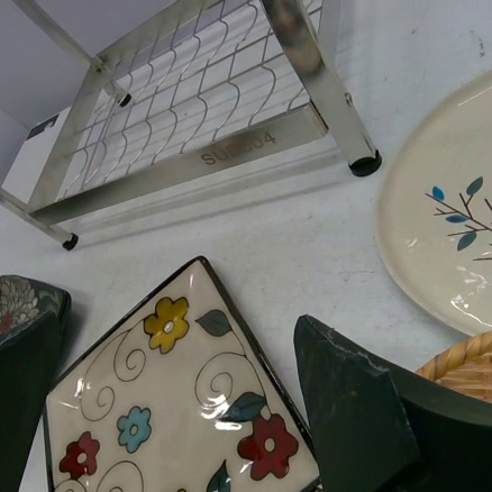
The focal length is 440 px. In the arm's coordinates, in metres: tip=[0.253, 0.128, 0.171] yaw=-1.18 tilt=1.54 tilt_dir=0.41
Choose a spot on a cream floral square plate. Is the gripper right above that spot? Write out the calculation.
Cream floral square plate: at (178, 437)
Spot straight below the gripper: (346, 434)
Offset right in the image: about -0.121 m
Offset up in the image: about 0.021 m
Image right, in the arm's axes = (cos(yaw), sin(yaw)) = (cos(-1.18), sin(-1.18)) = (0.381, -0.925)
Image up, in the arm's axes = (-sin(yaw), cos(yaw)) = (0.925, 0.381)
Move = offset right * image right + offset up * image up = -0.121 * (0.381, -0.925) + 0.021 * (0.925, 0.381) = (-0.027, 0.120) m
Goal = tip + move = (0.253, 0.128) + (-0.027, 0.120) = (0.226, 0.248) m
Distance to move = sqrt((-0.027)^2 + 0.120^2) = 0.123 m
Lined up (within 0.02 m)? 0.123 >= 0.02, so no
